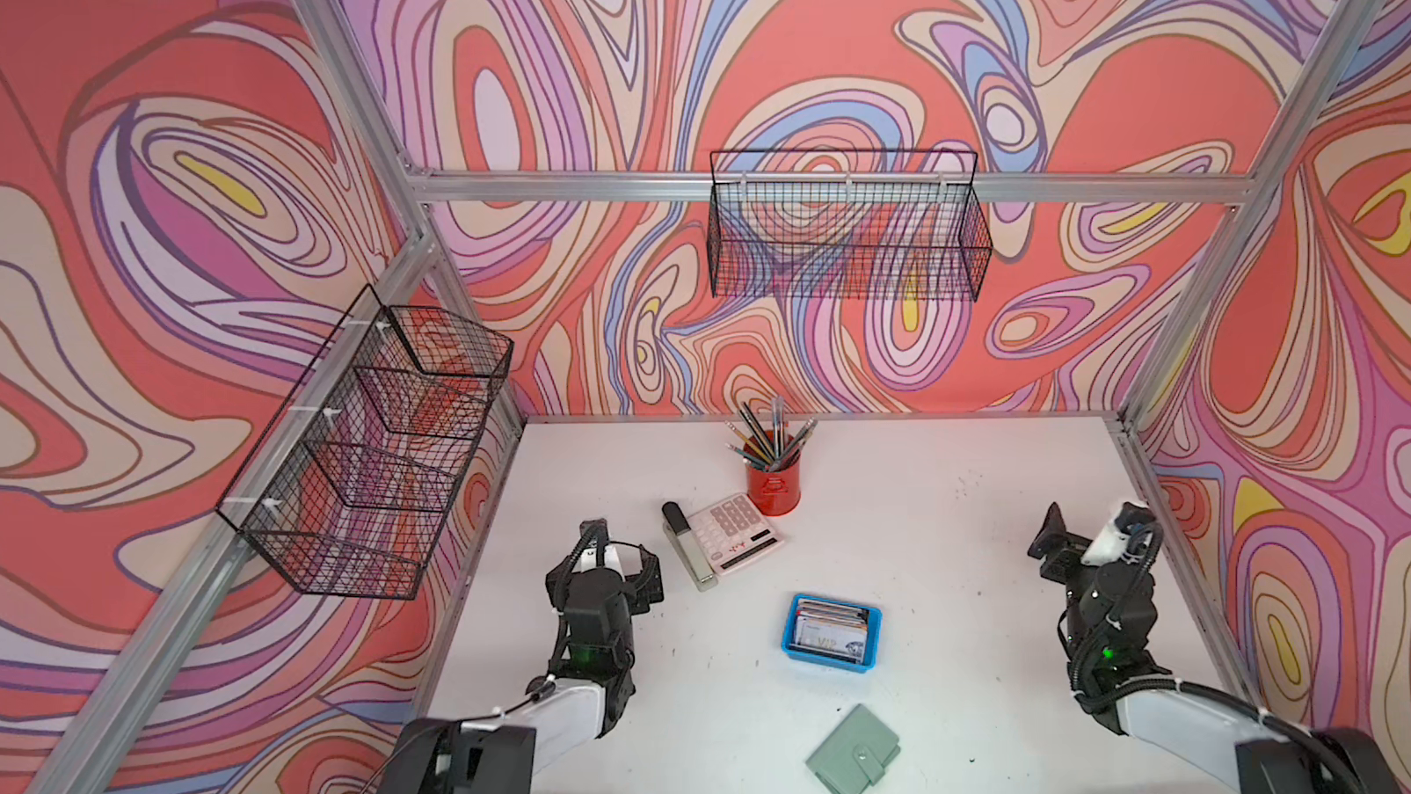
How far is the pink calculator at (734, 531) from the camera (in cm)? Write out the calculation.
Actual span ≈ 12.3 cm
Endpoints: (700, 548), (767, 514)
Span in the image = √((767 − 700)² + (548 − 514)²) = 75 px
Focal length ≈ 640 px
Depth = focal length × actual span / span in the image = 640 × 12.3 / 75 = 105.0 cm
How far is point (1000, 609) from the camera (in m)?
0.982
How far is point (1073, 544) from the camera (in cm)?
77.5
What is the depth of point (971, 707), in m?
0.891
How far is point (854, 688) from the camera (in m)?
0.897
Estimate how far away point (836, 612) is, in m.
0.935
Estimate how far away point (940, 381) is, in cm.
123.4
